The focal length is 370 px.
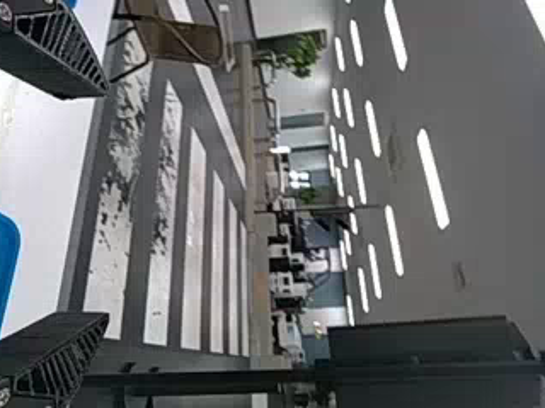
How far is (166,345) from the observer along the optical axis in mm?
2700

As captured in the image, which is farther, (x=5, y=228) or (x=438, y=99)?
(x=438, y=99)

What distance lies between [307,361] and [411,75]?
5.104m

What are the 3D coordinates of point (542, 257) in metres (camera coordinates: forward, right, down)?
(2.633, 1.826, 0.365)

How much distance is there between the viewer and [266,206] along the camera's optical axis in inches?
289.49

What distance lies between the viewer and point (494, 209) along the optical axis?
3.174 metres

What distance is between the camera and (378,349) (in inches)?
56.75

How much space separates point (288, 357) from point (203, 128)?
15.076 feet

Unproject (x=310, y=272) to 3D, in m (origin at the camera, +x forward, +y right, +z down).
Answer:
(7.540, 0.758, 1.391)

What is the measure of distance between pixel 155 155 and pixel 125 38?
2.816 feet

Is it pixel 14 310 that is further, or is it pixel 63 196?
pixel 63 196

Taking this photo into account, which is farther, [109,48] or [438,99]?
[438,99]

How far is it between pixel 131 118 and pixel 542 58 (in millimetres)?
2756

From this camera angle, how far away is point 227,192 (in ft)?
17.550

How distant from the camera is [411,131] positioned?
485.5 cm

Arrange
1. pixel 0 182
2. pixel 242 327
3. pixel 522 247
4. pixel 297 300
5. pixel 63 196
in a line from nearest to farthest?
pixel 0 182 < pixel 63 196 < pixel 522 247 < pixel 242 327 < pixel 297 300

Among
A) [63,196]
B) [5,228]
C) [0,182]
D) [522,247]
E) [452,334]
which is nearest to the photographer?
[5,228]

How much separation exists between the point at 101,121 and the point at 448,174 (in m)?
3.402

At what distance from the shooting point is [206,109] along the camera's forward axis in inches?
180.10

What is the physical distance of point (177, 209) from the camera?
3.226m

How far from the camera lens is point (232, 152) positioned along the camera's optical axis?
5956 millimetres

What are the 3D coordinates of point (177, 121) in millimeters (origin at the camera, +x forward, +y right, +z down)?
(3442, -898, -784)

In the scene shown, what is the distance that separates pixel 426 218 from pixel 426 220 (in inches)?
0.81
